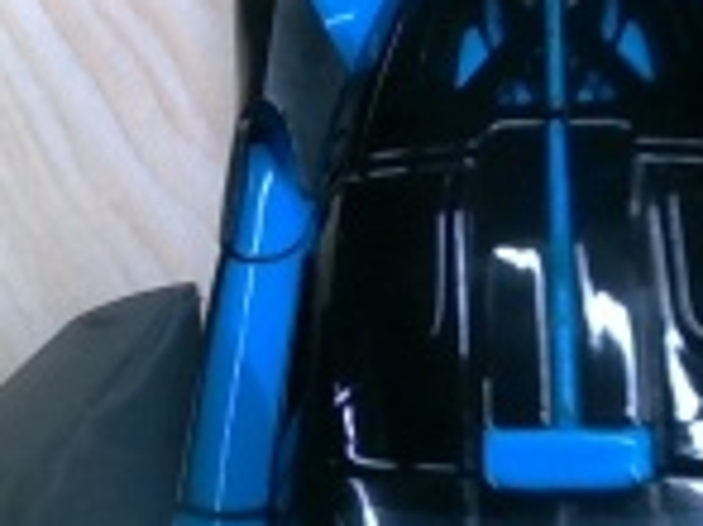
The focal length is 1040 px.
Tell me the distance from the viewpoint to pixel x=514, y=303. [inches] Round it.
The camera is 3 inches from pixel x=514, y=303.

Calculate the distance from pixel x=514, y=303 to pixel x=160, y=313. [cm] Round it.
I get 3 centimetres.

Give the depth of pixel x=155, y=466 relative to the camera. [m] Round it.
It's 0.08 metres away.

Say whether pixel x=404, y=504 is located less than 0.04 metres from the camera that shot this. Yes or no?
No

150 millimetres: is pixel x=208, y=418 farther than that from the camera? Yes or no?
No

